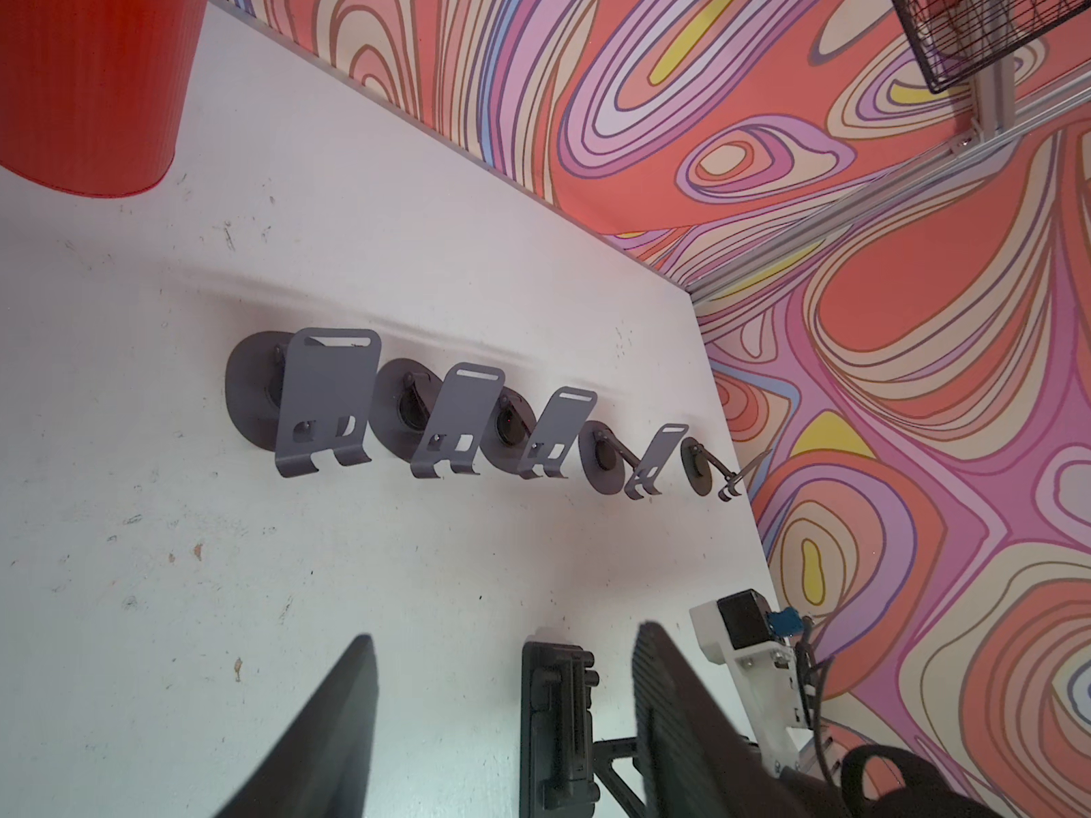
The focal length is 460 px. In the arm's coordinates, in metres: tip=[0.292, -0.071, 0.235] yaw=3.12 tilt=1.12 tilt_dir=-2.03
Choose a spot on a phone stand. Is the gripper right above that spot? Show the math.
Phone stand: pixel (558, 721)
Going straight down, the gripper lands at: (218, 659)
Gap right in the image: about 0.248 m
Gap up in the image: about -0.042 m
Image right, in the arm's axes = (cos(yaw), sin(yaw)) = (cos(3.12), sin(3.12)) = (-1.000, 0.022)
Image up, in the arm's axes = (-sin(yaw), cos(yaw)) = (-0.022, -1.000)
Move = gap right * image right + gap up * image up = 0.248 * (-1.000, 0.022) + (-0.042) * (-0.022, -1.000) = (-0.247, 0.047) m
Goal = tip + move = (0.292, -0.071) + (-0.247, 0.047) = (0.045, -0.024) m
Distance to move = sqrt((-0.247)^2 + 0.047^2) = 0.251 m
Lined up (within 0.02 m)? 0.251 >= 0.02, so no
